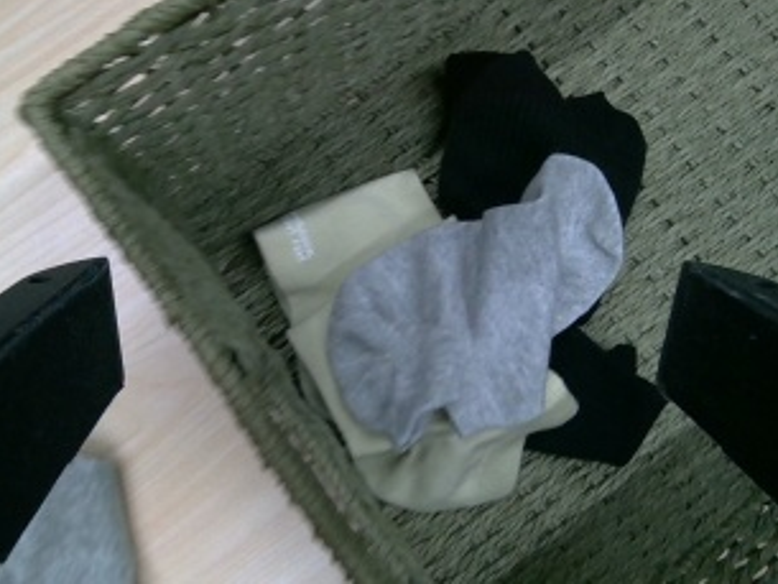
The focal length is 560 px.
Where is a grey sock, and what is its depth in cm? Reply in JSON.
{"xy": [455, 309], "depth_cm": 19.6}
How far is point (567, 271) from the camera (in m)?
0.209
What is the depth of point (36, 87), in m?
0.140
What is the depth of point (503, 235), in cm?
18.8
